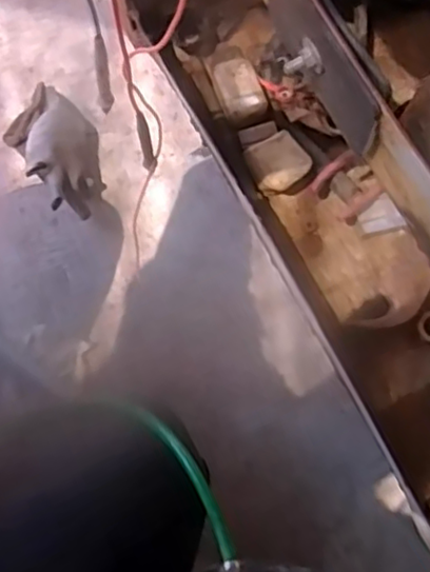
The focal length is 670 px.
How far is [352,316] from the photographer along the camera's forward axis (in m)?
0.654

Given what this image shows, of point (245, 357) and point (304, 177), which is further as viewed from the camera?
point (245, 357)

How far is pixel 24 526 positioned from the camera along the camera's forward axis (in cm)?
48.7

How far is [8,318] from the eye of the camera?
751 mm

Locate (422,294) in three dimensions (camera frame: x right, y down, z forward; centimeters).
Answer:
(19.1, 0.7, 62.8)

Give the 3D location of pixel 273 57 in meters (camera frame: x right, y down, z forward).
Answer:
(0.058, -0.227, 0.655)

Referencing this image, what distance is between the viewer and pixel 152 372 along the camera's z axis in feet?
2.421

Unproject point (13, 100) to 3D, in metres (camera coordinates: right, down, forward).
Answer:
(-0.244, -0.224, 0.791)

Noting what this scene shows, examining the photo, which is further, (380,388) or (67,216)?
(67,216)

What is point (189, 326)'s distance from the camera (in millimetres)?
749

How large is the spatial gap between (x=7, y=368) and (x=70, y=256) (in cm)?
14.0

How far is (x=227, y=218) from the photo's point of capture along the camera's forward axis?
761 mm

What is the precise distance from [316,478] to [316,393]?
8.7 centimetres

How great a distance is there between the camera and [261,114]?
0.644 meters

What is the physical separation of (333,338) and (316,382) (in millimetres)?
96

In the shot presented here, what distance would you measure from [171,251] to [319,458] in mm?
275

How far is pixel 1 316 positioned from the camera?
2.462ft

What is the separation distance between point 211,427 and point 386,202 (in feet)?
0.956

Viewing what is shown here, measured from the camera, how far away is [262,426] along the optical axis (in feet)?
2.353

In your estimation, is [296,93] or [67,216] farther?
[67,216]

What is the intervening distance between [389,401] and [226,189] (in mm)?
293
